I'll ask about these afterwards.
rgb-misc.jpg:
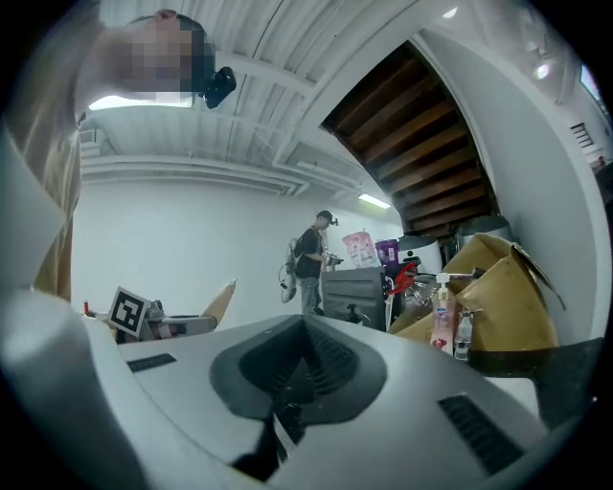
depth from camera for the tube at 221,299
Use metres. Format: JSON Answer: {"estimate_m": 0.27}
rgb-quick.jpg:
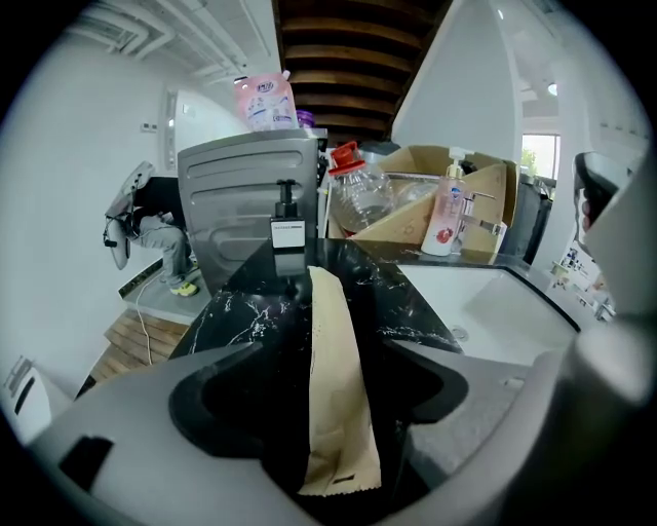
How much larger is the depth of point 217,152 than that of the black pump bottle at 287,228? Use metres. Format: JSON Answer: {"estimate_m": 0.07}
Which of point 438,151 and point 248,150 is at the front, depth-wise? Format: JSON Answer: {"estimate": "point 248,150"}
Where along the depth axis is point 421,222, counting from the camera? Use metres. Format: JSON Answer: {"estimate_m": 0.39}
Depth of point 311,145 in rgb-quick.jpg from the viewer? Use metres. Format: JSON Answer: {"estimate_m": 0.39}
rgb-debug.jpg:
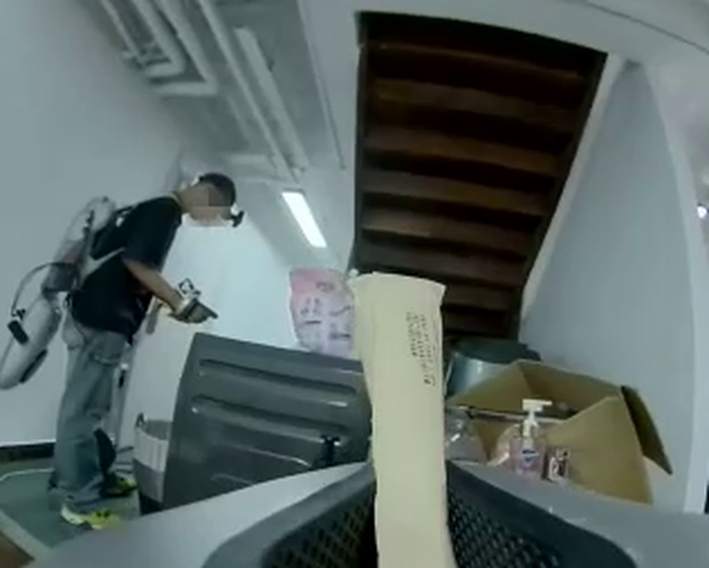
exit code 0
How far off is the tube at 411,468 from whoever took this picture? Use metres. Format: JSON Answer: {"estimate_m": 0.10}
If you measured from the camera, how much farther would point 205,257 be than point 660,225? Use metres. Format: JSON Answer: {"estimate_m": 1.86}
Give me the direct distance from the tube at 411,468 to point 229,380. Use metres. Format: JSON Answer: {"estimate_m": 0.85}
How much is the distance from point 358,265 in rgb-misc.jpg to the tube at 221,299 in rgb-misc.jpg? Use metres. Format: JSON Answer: {"estimate_m": 0.78}
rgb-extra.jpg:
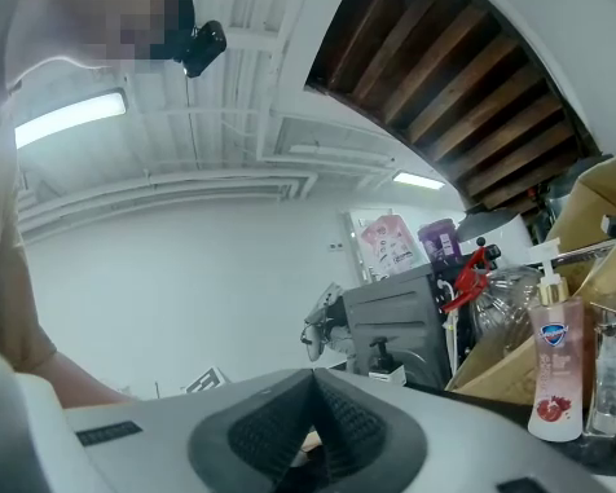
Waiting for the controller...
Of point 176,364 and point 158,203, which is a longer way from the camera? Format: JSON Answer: {"estimate": "point 158,203"}
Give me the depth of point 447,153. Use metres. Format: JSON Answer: {"estimate_m": 1.49}
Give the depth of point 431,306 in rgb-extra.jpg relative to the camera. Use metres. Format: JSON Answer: {"estimate_m": 0.48}
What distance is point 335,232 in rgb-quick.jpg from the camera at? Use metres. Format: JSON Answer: {"estimate_m": 0.50}
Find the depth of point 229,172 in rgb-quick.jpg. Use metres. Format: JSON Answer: {"estimate_m": 0.40}
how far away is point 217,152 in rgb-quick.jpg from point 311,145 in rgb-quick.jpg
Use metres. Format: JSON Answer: {"estimate_m": 0.30}
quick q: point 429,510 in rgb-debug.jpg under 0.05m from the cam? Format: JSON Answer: {"estimate": false}
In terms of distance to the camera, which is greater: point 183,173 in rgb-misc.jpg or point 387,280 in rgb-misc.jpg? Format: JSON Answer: {"estimate": "point 183,173 in rgb-misc.jpg"}
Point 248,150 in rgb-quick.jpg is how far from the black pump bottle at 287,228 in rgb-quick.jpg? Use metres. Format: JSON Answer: {"estimate_m": 0.33}
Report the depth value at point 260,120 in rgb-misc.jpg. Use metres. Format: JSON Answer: {"estimate_m": 1.45}
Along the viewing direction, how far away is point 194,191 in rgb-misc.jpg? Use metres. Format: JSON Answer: {"estimate_m": 1.88}
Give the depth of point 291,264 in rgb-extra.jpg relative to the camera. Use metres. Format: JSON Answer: {"estimate_m": 2.35}
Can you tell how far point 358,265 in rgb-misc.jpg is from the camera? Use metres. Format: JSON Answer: {"estimate_m": 0.86}
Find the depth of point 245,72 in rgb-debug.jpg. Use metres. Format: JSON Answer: {"estimate_m": 1.88}
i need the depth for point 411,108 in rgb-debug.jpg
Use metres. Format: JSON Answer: {"estimate_m": 1.81}
